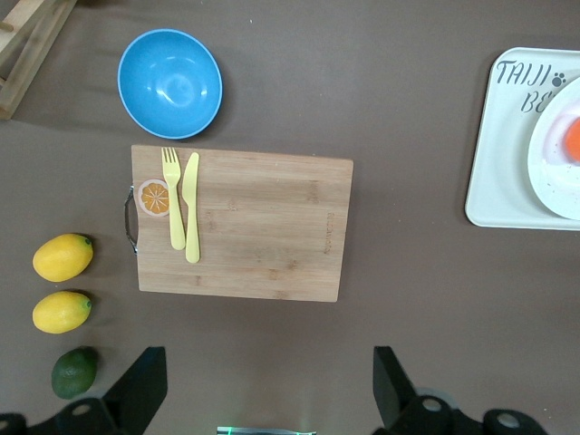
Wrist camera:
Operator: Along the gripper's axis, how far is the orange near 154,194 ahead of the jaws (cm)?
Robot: 37.0cm.
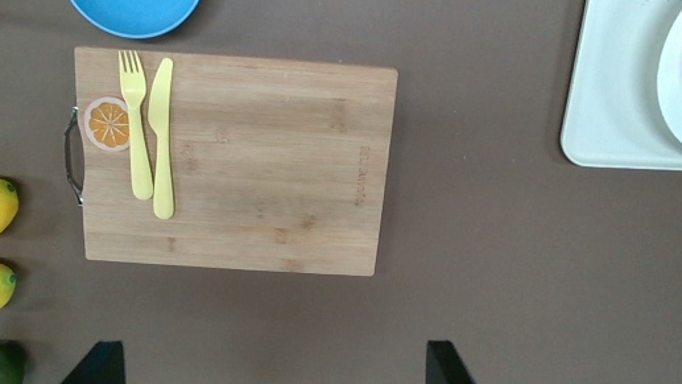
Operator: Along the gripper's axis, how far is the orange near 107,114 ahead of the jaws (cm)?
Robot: 36.8cm.
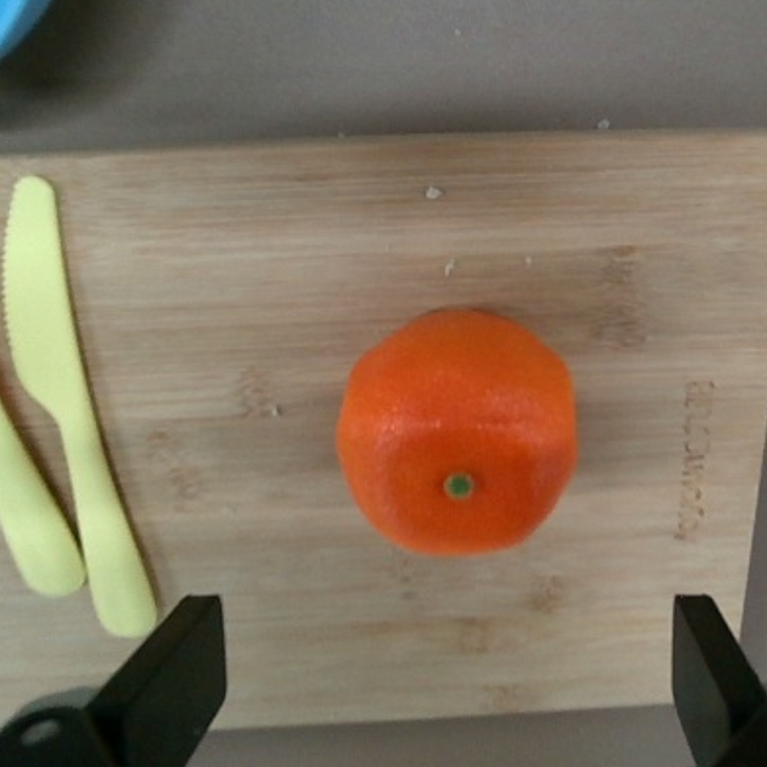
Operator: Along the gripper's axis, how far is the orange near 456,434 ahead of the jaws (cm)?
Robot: 4.5cm.
